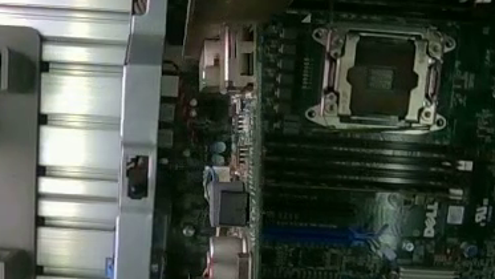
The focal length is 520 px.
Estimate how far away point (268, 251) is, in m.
0.392
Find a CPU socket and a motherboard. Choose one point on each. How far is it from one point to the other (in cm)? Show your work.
CPU socket: pixel (380, 69), depth ≈ 37.1 cm
Motherboard: pixel (416, 140), depth ≈ 37.8 cm
Offset in the image plane ≈ 5.7 cm
Depth offset = 37.8 − 37.1 = 0.7 cm
Distance = √(offset in the image plane² + depth offset²) = √(5.7² + 0.7²) = 5.7 cm
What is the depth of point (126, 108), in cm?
23.2
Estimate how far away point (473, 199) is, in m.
0.385
